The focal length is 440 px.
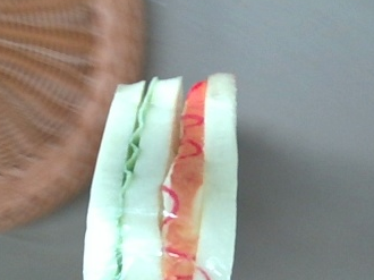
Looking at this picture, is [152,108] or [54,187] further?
[54,187]

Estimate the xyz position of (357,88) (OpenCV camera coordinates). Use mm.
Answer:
(121, -35, 316)

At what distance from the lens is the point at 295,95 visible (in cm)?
32.4

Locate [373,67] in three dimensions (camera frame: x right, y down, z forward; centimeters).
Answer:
(13.0, -5.0, 31.3)

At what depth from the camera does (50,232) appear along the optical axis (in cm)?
36.9

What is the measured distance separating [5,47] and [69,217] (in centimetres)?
14.0

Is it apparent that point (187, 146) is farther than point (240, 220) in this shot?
No

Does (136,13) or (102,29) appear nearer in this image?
(136,13)

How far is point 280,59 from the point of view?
0.32m

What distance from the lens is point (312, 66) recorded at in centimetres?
31.9

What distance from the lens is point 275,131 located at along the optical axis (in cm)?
32.9

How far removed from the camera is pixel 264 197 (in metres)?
0.34

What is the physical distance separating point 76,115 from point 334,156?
0.19 meters

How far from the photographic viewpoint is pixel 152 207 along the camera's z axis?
128 millimetres

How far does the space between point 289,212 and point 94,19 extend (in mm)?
202

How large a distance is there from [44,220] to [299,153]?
0.710 feet

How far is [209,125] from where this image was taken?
5.89 inches

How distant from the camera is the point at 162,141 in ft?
0.47

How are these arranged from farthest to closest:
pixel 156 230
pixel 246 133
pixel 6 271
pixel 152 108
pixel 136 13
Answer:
1. pixel 6 271
2. pixel 246 133
3. pixel 136 13
4. pixel 152 108
5. pixel 156 230

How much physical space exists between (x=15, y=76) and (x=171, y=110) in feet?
0.74

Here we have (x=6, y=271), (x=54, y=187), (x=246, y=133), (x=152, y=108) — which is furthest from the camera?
(x=6, y=271)

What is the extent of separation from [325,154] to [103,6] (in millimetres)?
189

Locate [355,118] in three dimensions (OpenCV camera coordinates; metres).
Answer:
(0.121, -0.015, 0.320)
